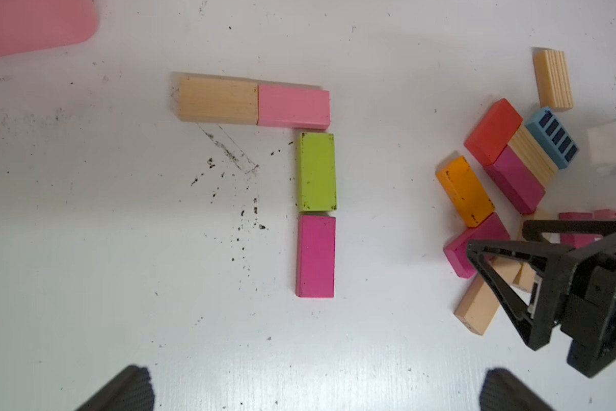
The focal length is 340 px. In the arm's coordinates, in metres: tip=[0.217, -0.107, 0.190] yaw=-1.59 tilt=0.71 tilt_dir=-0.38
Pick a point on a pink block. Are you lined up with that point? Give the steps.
Pink block: at (318, 227)
Where the gripper would land if lowered vertically: (251, 305)
Gap right in the image ≈ 0.049 m
Gap up in the image ≈ 0.056 m
Image right, in the arm's axes = (cos(yaw), sin(yaw)) = (cos(-1.59), sin(-1.59)) = (-0.019, -1.000)
Image up, in the arm's axes = (-sin(yaw), cos(yaw)) = (1.000, -0.019)
Move = gap right × image right + gap up × image up = 0.049 × (-0.019, -1.000) + 0.056 × (1.000, -0.019) = (0.055, -0.050) m
Goal = tip + move = (0.217, -0.107) + (0.055, -0.050) = (0.272, -0.157) m
Length of the move = √(0.055² + (-0.050)²) = 0.074 m
Lined up (within 0.02 m)? 0.074 ≥ 0.02, so no
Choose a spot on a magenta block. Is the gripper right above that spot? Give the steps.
Magenta block: at (491, 229)
Where the gripper would land if lowered vertically: (251, 305)
Gap right in the image ≈ 0.213 m
Gap up in the image ≈ 0.058 m
Image right, in the arm's axes = (cos(yaw), sin(yaw)) = (cos(-1.59), sin(-1.59)) = (-0.019, -1.000)
Image up, in the arm's axes = (-sin(yaw), cos(yaw)) = (1.000, -0.019)
Move = gap right × image right + gap up × image up = 0.213 × (-0.019, -1.000) + 0.058 × (1.000, -0.019) = (0.054, -0.214) m
Goal = tip + move = (0.217, -0.107) + (0.054, -0.214) = (0.271, -0.321) m
Length of the move = √(0.054² + (-0.214)²) = 0.221 m
Lined up (within 0.02 m)? 0.221 ≥ 0.02, so no
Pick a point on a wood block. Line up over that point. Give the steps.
Wood block: at (213, 99)
Where the gripper would land if lowered vertically: (251, 305)
Gap right in the image ≈ -0.036 m
Gap up in the image ≈ 0.145 m
Image right, in the arm's axes = (cos(yaw), sin(yaw)) = (cos(-1.59), sin(-1.59)) = (-0.019, -1.000)
Image up, in the arm's axes = (-sin(yaw), cos(yaw)) = (1.000, -0.019)
Move = gap right × image right + gap up × image up = -0.036 × (-0.019, -1.000) + 0.145 × (1.000, -0.019) = (0.146, 0.033) m
Goal = tip + move = (0.217, -0.107) + (0.146, 0.033) = (0.363, -0.074) m
Length of the move = √(0.146² + 0.033²) = 0.150 m
Lined up before the move (within 0.02 m)? 0.150 ≥ 0.02, so no
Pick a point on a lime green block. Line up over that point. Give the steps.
Lime green block: at (318, 172)
Where the gripper would land if lowered vertically: (251, 305)
Gap right in the image ≈ 0.048 m
Gap up in the image ≈ 0.098 m
Image right, in the arm's axes = (cos(yaw), sin(yaw)) = (cos(-1.59), sin(-1.59)) = (-0.019, -1.000)
Image up, in the arm's axes = (-sin(yaw), cos(yaw)) = (1.000, -0.019)
Move = gap right × image right + gap up × image up = 0.048 × (-0.019, -1.000) + 0.098 × (1.000, -0.019) = (0.097, -0.050) m
Goal = tip + move = (0.217, -0.107) + (0.097, -0.050) = (0.314, -0.157) m
Length of the move = √(0.097² + (-0.050)²) = 0.109 m
Lined up before the move (within 0.02 m)? 0.109 ≥ 0.02, so no
